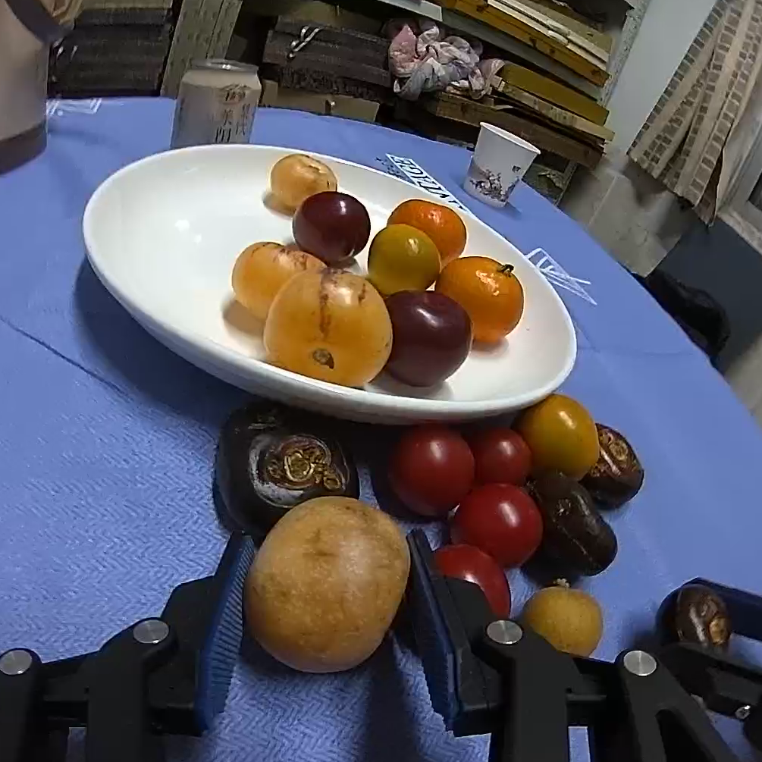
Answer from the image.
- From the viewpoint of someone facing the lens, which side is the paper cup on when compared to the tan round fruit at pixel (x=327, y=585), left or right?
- left
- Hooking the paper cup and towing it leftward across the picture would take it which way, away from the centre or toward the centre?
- toward the centre
